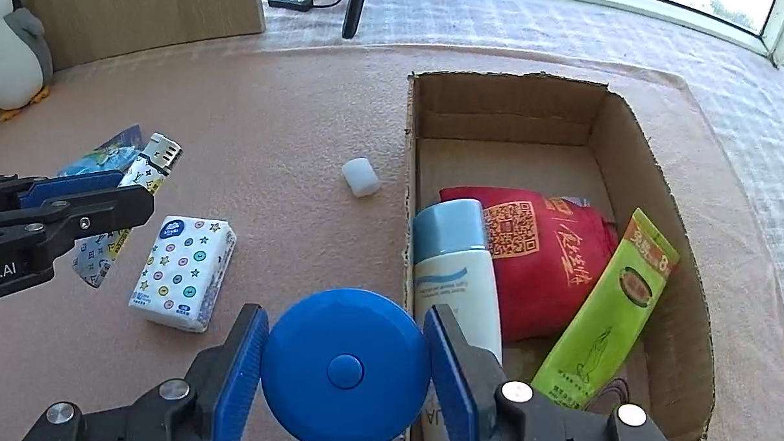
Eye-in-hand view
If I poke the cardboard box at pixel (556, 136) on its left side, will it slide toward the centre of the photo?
No
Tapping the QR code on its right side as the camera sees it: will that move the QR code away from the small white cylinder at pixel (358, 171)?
No
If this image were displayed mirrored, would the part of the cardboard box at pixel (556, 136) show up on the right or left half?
Left
